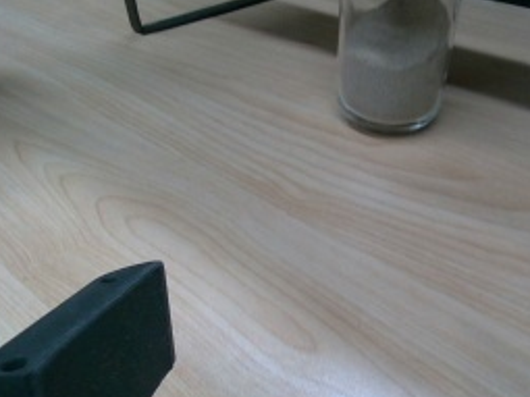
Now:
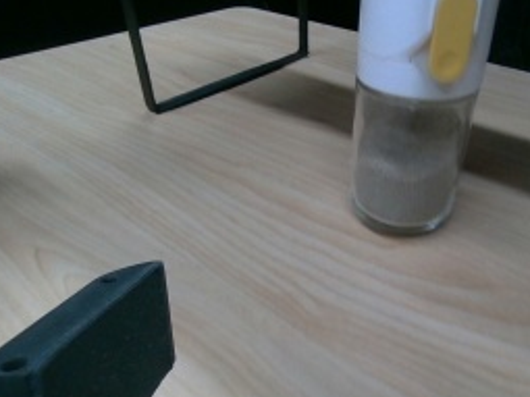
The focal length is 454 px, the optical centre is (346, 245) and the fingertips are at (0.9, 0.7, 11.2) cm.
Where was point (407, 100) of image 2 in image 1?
out of view
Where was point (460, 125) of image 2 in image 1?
[445, 12]
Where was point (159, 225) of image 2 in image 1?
[142, 125]
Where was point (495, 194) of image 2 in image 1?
[483, 104]
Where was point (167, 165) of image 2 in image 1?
[152, 76]
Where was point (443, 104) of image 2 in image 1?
out of view
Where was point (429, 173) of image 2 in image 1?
[415, 61]
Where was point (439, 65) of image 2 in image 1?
out of view
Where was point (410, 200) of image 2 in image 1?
[396, 92]
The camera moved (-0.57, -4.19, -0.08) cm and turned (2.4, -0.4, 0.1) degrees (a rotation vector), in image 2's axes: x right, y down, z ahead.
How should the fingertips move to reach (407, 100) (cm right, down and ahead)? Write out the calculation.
Match in image 1: out of view, so can't triangulate
Depth ≈ 18.4 cm
Right of the camera = (x - centre x) · depth / focal length = (407 - 346) · 18.4 / 454 = 2.5 cm
Down from the camera = (y - centre y) · depth / focal length = (100 - 245) · 18.4 / 454 = -5.9 cm
Offset = (right, down, depth) - fingertips = (2.5, -5.9, 18.4) - (0.9, 0.7, 11.2) = (1.6, -6.6, 7.2) cm
If I closed now, would that point be between the fingertips? no
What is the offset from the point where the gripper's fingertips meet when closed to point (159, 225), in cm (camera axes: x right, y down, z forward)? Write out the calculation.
Match in image 1: (142, 125)
Lens distortion: small
Without the rotation = (142, 125) rotated by (-2.4, 0.4, -0.1) degrees = (148, 146)
Disparity in y = 146 - 225 = -79 px
Pixels from centre = 146 - 245 = -99 px
Depth = (focal length · move down - pixels from centre · move ahead) / disparity = (454 · (-4.19) - (-99) · (-0.08)) / (-79) = (-1902.26 - 7.92) / (-79) = -1910.18 / (-79) = 24.2 cm
Right of the camera = (x - centre x) · depth / focal length = (159 - 346) · 24.2 / 454 = -10.0 cm
Down from the camera = (y - centre y) · depth / focal length = (225 - 245) · 24.2 / 454 = -1.1 cm
Offset = (right, down, depth) - fingertips = (-10.0, -1.1, 24.2) - (0.9, 0.7, 11.2) = (-10.9, -1.8, 13.0) cm
If I closed now, would that point be between the fingertips? no
